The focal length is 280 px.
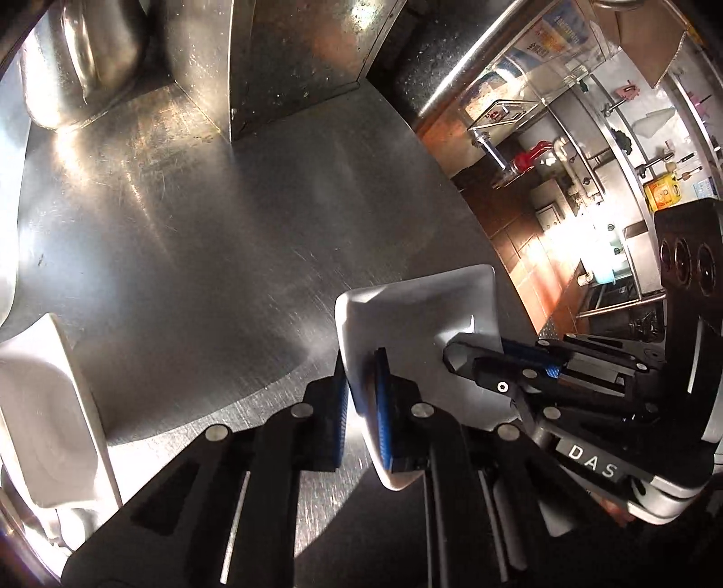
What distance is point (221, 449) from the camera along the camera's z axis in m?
0.063

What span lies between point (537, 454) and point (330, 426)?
0.207 ft

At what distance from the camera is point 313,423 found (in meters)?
0.079

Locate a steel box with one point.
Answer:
[289, 59]

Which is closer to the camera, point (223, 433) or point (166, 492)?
point (166, 492)

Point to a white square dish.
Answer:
(420,312)

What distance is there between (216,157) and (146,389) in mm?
132

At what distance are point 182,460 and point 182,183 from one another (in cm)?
13.7

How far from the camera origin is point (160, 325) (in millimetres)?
106

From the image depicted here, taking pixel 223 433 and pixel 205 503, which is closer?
pixel 205 503

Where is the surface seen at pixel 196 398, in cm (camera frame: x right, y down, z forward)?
(-7.5, 4.8, 10.5)

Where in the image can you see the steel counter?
[204, 217]

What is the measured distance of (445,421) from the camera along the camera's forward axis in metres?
0.072

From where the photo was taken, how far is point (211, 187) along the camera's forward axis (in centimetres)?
13.0

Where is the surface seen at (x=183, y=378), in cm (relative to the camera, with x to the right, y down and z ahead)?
(-8.0, 3.9, 10.5)

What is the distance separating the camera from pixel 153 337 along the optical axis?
0.103 metres

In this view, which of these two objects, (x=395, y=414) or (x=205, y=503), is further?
(x=395, y=414)

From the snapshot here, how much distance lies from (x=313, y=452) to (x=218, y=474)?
2.8cm

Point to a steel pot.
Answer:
(82, 59)

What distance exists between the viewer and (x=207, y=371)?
4.33 inches

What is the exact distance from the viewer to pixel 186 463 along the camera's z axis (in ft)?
0.182
